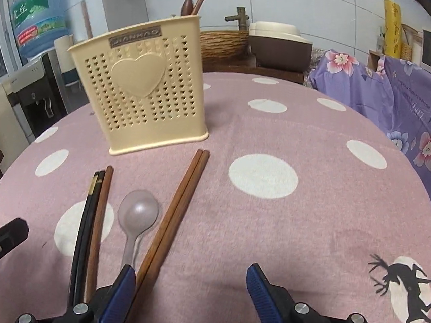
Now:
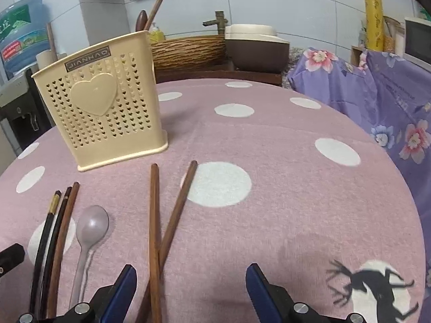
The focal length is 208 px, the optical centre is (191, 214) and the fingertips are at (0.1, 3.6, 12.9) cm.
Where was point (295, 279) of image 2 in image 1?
[345, 270]
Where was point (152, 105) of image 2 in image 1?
[199, 92]
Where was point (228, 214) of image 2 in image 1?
[280, 206]
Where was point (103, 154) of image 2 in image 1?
[141, 138]
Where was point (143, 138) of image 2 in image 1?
[185, 124]
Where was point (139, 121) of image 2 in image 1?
[184, 107]
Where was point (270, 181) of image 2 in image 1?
[314, 177]
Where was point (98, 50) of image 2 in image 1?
[148, 28]
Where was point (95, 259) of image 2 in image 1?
[142, 248]
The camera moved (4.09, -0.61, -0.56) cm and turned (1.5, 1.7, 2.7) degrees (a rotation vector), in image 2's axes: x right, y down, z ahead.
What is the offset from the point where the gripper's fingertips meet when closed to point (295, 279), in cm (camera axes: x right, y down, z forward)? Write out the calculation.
In image 1: (345, 270)
Lens distortion: too large to triangulate
Depth by eye ~ 12.9 cm
Right of the camera ~ 7.5 cm
Down from the camera ~ 4.6 cm
Offset = (right, down, depth) - fingertips = (7.5, 4.6, 12.9) - (0.1, 3.6, 12.9) = (7.4, 1.0, 0.0) cm
If I closed now, would that point be between the fingertips? no
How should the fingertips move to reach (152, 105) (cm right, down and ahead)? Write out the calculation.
In image 1: (199, 92)
Lens distortion: too large to triangulate
Depth by eye ~ 21.2 cm
Right of the camera ~ -4.4 cm
Down from the camera ~ -12.5 cm
Offset = (right, down, depth) - fingertips = (-4.4, -12.5, 21.2) - (0.1, 3.6, 12.9) = (-4.5, -16.1, 8.3) cm
If I closed now, would that point be between the fingertips? no
